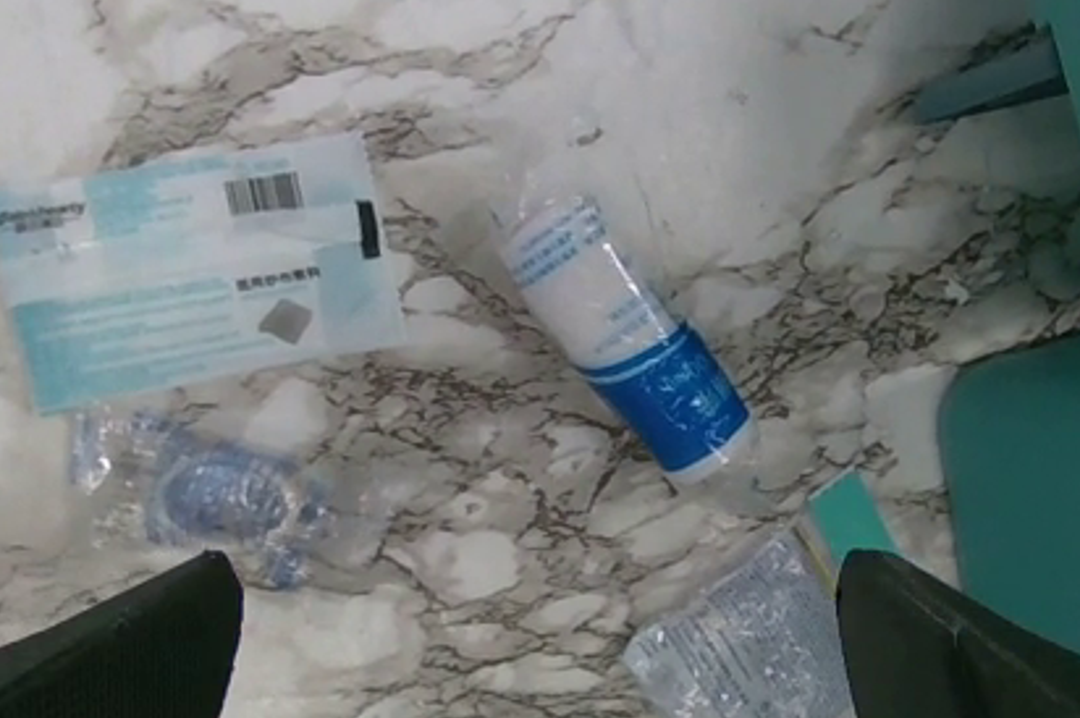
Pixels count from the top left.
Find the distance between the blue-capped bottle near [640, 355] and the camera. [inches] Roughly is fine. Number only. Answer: 11
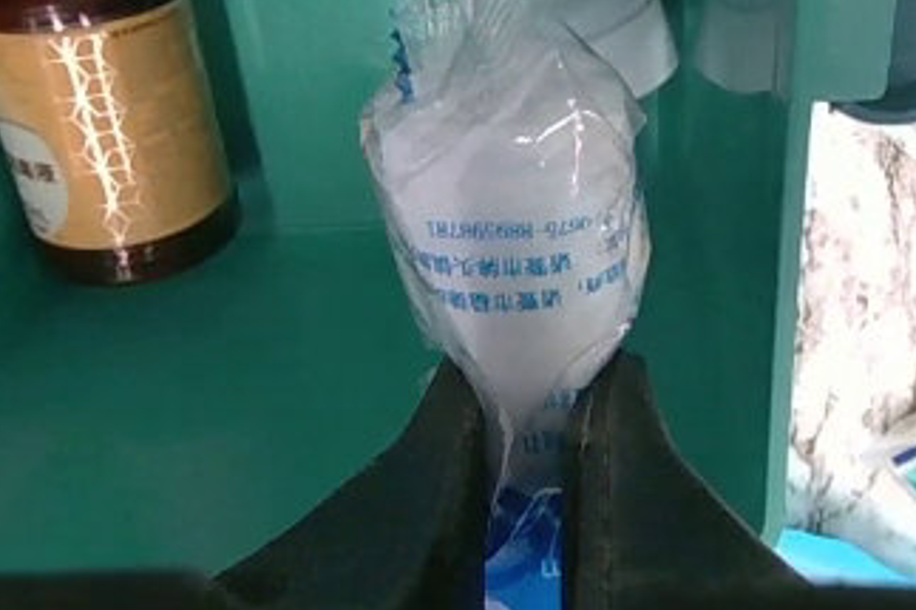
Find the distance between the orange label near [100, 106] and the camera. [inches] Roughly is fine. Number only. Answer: 9
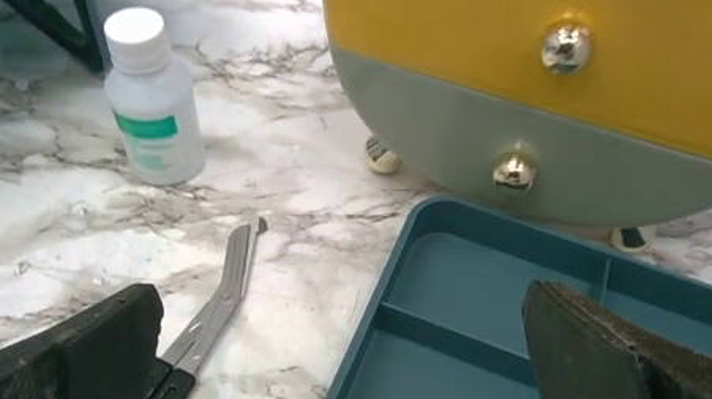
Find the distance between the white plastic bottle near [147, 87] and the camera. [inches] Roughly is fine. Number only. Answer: 12
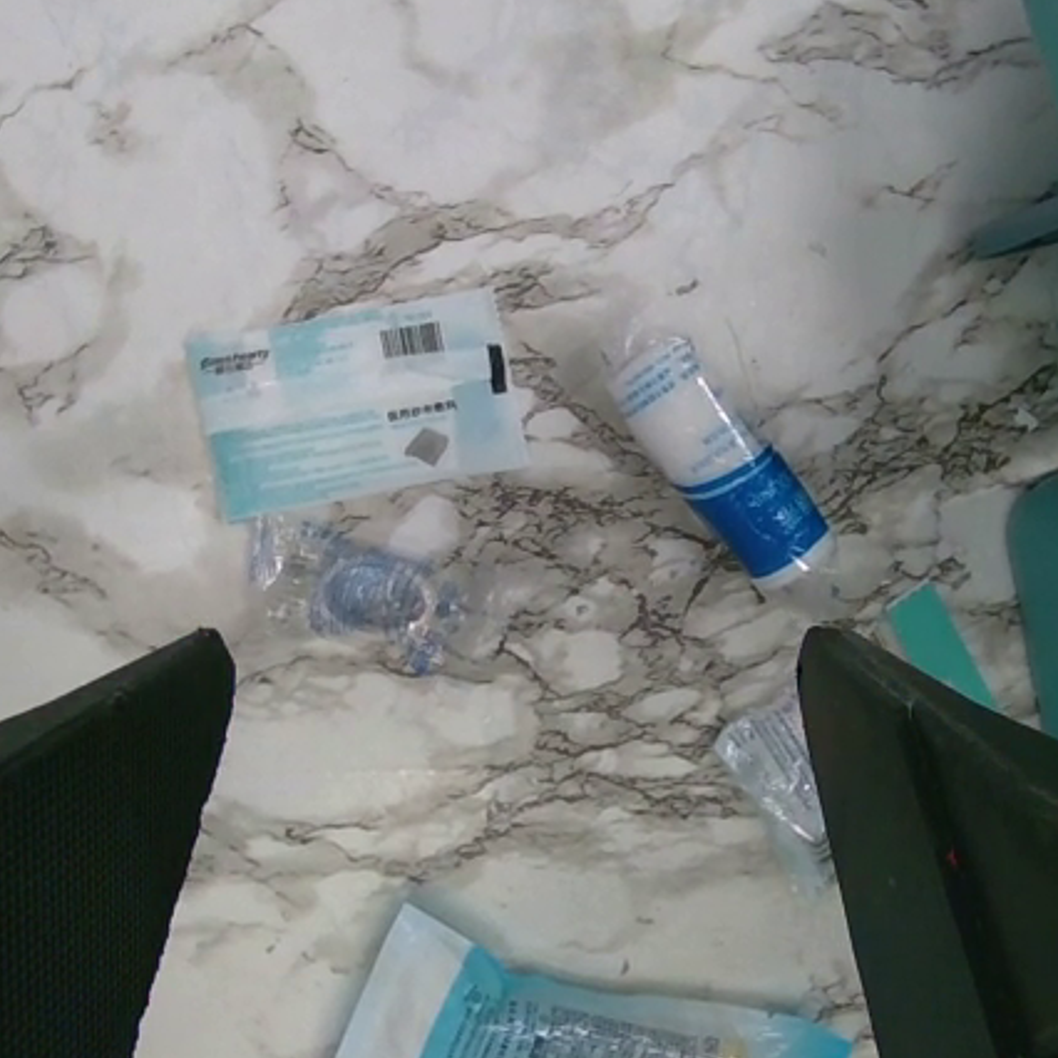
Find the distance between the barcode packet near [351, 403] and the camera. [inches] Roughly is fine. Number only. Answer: 12
